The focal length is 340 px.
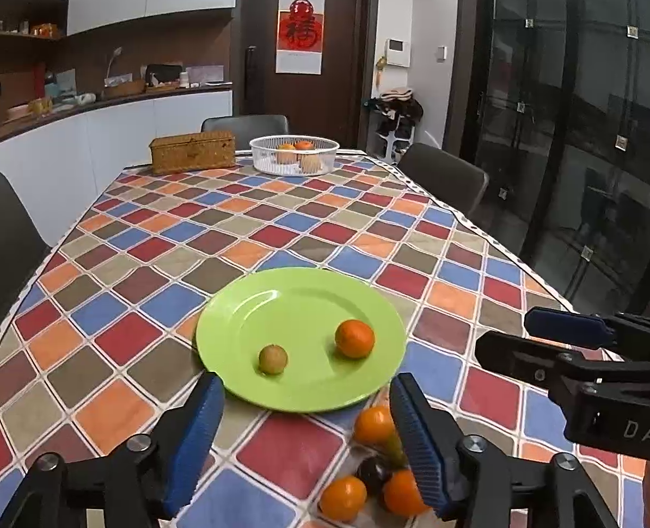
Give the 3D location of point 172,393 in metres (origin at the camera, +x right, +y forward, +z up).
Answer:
(-0.143, 0.276, -0.120)

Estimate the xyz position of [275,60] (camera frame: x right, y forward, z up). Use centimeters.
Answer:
(-33.2, 207.1, 146.9)

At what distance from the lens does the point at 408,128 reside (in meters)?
2.131

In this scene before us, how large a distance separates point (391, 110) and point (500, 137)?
751mm

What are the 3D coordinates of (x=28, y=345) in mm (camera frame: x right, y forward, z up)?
(-375, 290, -93)

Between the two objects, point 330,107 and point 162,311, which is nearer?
point 162,311

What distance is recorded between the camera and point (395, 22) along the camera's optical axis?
6.394ft

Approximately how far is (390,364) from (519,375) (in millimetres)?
192

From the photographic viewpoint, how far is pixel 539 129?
131.8cm

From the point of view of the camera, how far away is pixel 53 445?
0.640 feet

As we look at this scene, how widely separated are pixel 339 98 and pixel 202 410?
8.586 ft

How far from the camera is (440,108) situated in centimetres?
189.8

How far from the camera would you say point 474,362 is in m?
0.343

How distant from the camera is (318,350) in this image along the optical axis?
1.111ft

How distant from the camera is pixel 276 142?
40.43 inches

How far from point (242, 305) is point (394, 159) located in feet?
6.828

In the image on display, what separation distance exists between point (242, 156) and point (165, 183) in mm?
346

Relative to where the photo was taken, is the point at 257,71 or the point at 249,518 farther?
the point at 257,71

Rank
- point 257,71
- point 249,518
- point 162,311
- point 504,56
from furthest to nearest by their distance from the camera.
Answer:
point 257,71
point 504,56
point 162,311
point 249,518

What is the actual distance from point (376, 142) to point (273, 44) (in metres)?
1.045

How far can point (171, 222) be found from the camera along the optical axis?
59.9 cm

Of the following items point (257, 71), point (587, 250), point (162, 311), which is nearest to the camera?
point (162, 311)

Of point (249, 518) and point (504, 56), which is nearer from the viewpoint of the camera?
point (249, 518)
